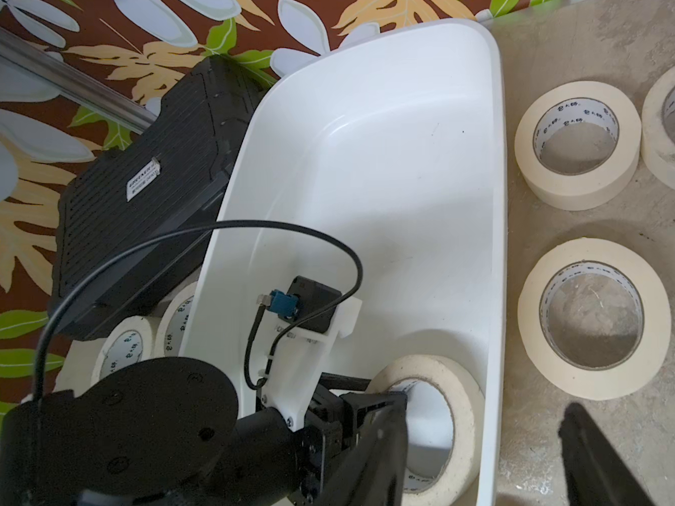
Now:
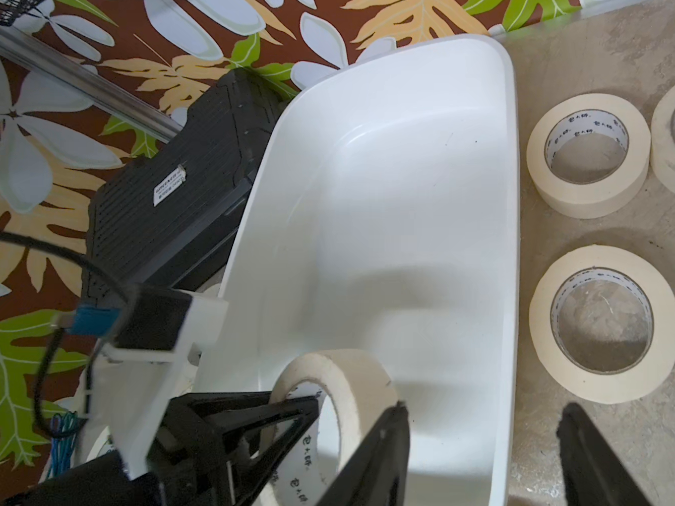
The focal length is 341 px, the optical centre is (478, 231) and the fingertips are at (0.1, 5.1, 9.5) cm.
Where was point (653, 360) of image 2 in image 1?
[643, 354]
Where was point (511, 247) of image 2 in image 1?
[497, 241]
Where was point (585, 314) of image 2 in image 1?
[575, 308]
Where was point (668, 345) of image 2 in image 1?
[658, 339]
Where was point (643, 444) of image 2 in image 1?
[634, 439]
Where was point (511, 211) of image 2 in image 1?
[498, 203]
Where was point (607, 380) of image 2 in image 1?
[597, 376]
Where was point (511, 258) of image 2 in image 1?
[497, 253]
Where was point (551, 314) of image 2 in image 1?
[540, 309]
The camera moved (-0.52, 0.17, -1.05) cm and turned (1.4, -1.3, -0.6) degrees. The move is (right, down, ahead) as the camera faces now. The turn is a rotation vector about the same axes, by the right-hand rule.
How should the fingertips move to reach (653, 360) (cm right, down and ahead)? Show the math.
Same point in image 1: (643, 354)
Lens distortion: small
With the camera's turn undone = (643, 354) rotated by (-1.4, 1.3, 0.6) degrees = (653, 367)
Disparity in y = 367 - 360 = 7 px, too small to triangulate
Depth by eye ≈ 25.6 cm
Right of the camera ≈ 13.1 cm
Down from the camera ≈ 9.1 cm
From the fingertips = (right, down, depth) - fingertips = (13.1, 9.1, 25.6) - (0.1, 5.1, 9.5) = (13.0, 4.0, 16.1) cm
Between the fingers? no
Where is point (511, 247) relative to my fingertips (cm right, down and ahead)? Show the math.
Same point in image 1: (497, 241)
Lens distortion: small
With the camera's turn undone = (497, 241) rotated by (-1.4, 1.3, 0.6) degrees = (505, 250)
Disparity in x = 505 - 511 = -6 px, too small to triangulate
Depth by eye ≈ 26.5 cm
Right of the camera = (x - centre x) × depth / focal length = (511 - 478) × 26.5 / 341 = 2.6 cm
Down from the camera = (y - centre y) × depth / focal length = (247 - 231) × 26.5 / 341 = 1.2 cm
From the fingertips = (right, down, depth) - fingertips = (2.6, 1.2, 26.5) - (0.1, 5.1, 9.5) = (2.5, -3.9, 17.0) cm
Between the fingers? no
